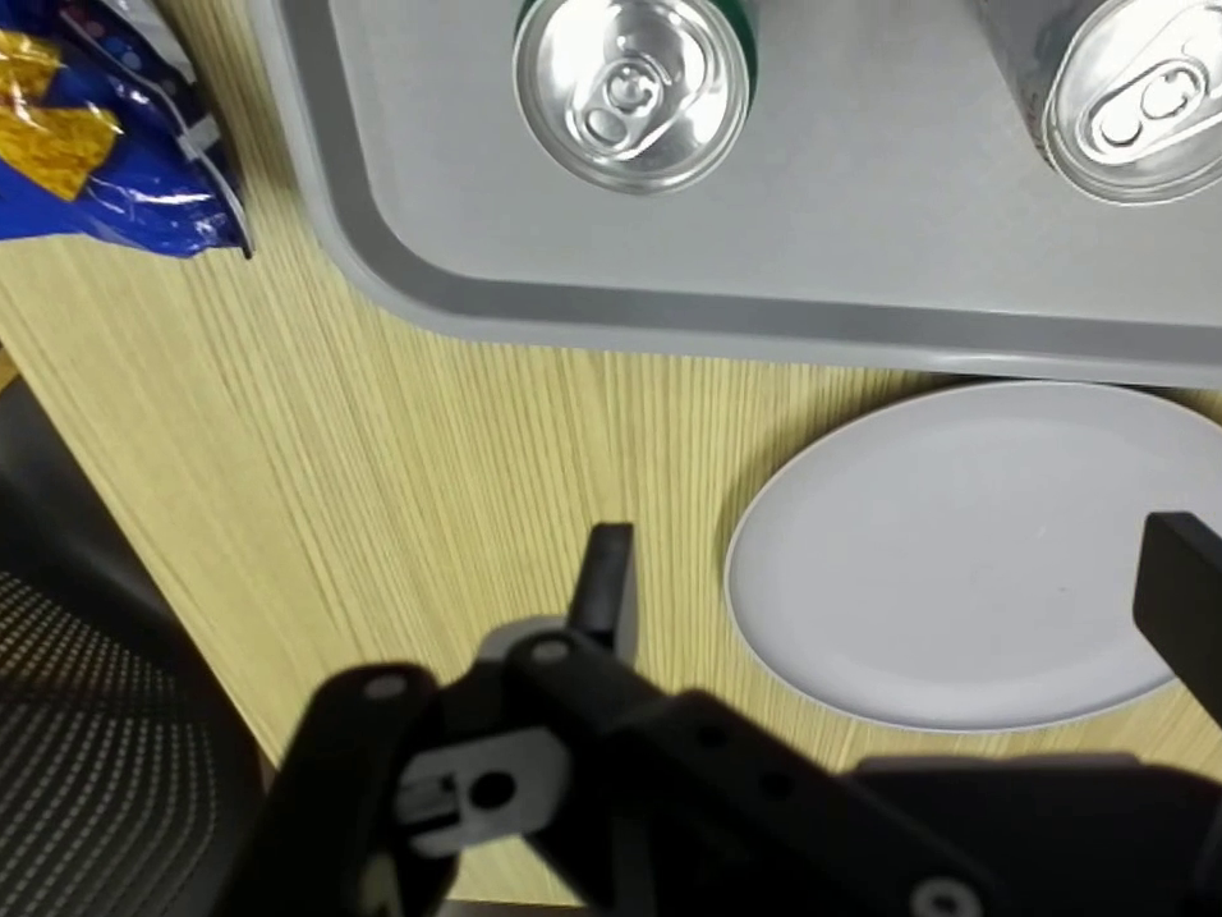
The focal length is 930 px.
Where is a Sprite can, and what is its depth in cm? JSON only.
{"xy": [633, 68], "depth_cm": 20.9}
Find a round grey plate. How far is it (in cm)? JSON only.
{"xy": [935, 548], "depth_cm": 46.5}
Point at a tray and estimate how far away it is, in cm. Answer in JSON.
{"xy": [883, 244], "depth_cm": 35.4}
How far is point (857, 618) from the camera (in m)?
0.506
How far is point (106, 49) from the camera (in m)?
0.291
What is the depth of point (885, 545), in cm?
46.6
